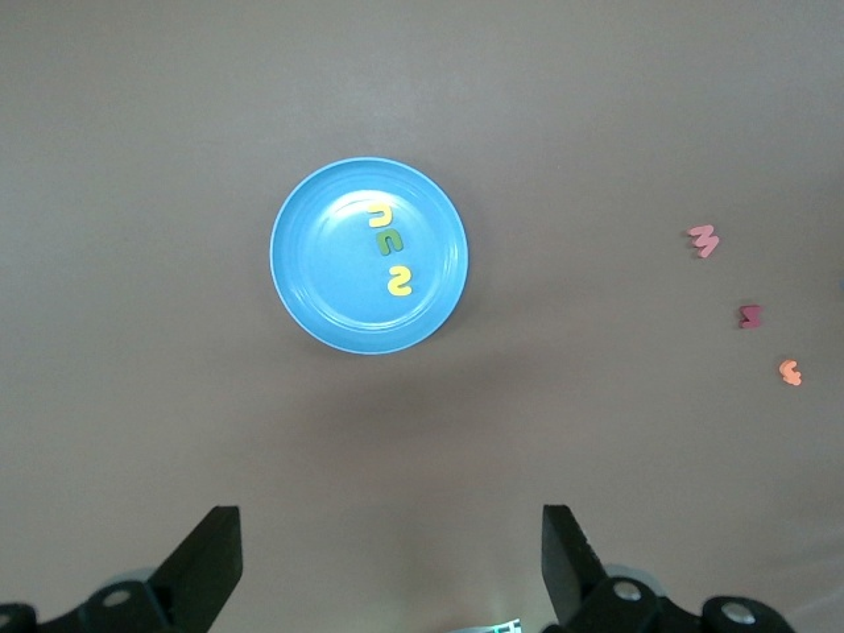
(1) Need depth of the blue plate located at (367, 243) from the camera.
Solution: Approximately 52.6 centimetres
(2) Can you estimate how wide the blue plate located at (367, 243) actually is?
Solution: Approximately 19.7 centimetres
